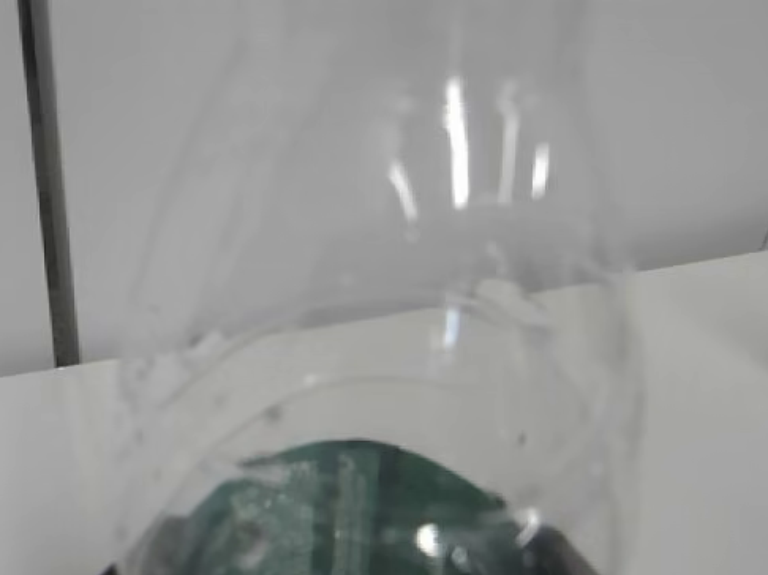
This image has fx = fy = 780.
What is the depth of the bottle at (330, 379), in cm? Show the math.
Actual size ~ 20.2 cm
Endpoints: (119, 379), (637, 379)
Size in the image = 637 - 119 = 518 px
Depth = focal length * actual size / size in the image = 780 * 20.2 / 518 = 30.4 cm
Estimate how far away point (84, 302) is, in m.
0.280
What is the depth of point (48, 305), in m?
0.274
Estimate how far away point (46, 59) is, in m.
0.233
